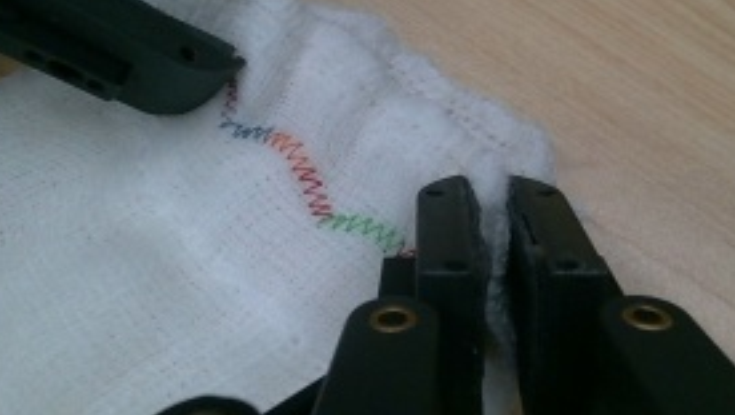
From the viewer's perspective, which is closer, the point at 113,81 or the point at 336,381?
the point at 336,381

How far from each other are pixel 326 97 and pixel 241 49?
1.7 centimetres

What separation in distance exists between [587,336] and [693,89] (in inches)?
3.23

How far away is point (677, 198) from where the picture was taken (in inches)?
4.46

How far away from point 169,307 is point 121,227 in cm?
1.7

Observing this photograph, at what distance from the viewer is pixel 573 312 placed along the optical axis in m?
0.069

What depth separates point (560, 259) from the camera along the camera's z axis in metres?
0.071

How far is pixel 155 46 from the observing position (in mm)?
110

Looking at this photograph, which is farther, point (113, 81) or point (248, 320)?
point (113, 81)

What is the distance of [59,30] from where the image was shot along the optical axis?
107mm

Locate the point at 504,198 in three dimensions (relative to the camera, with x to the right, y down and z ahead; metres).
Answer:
(0.022, -0.001, 0.092)

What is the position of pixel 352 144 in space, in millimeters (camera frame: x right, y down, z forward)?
(-2, -11, 101)

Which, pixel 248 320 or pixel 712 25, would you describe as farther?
pixel 712 25

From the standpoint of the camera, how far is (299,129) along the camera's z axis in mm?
102

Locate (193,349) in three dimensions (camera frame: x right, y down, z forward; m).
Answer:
(-0.025, 0.021, 0.090)

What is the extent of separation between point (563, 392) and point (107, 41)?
96 millimetres

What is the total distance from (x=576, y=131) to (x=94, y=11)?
96 millimetres

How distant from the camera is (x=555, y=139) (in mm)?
122

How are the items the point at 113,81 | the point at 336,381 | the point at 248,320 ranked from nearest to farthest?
the point at 336,381
the point at 248,320
the point at 113,81

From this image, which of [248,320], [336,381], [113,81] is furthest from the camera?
[113,81]

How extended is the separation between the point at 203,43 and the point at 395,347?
63 millimetres

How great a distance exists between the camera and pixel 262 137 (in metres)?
0.102

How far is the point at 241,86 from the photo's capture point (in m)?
0.103
